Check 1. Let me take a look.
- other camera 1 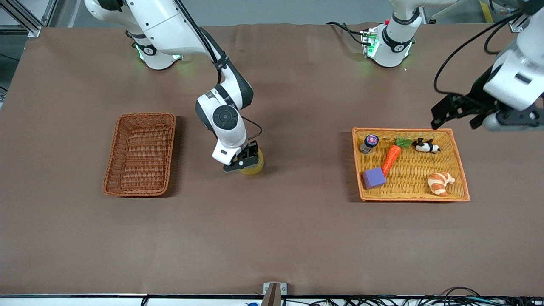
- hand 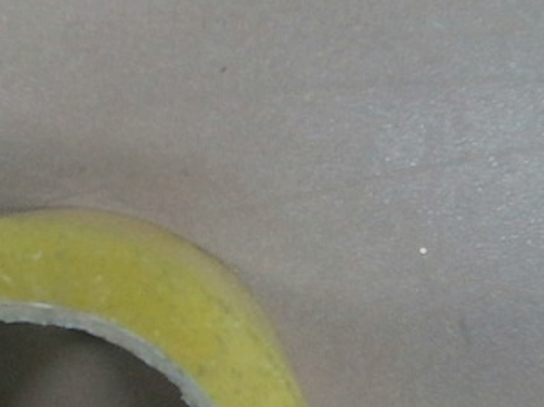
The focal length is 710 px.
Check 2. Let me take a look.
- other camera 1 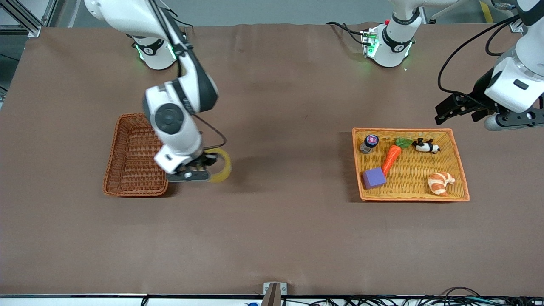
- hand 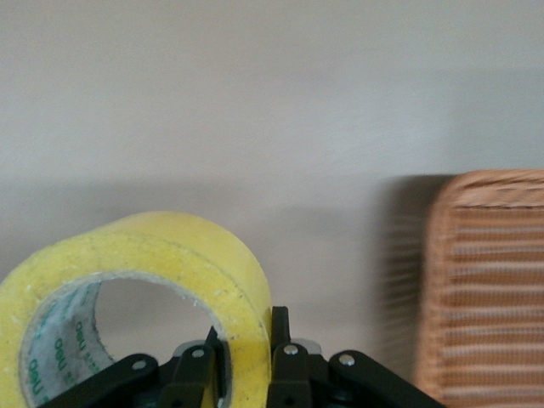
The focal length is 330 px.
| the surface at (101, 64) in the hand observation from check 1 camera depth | 16cm. |
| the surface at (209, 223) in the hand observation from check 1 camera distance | 17cm. |
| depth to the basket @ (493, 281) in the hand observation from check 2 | 32cm. |
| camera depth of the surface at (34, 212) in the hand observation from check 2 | 29cm. |
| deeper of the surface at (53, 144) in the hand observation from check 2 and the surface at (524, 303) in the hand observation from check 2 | The surface at (524, 303) in the hand observation from check 2. |
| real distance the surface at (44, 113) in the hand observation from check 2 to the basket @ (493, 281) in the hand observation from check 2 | 44cm. |
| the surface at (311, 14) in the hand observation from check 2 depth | 28cm. |
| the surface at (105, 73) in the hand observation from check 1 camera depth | 16cm. |
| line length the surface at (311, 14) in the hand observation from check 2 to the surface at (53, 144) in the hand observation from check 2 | 25cm. |
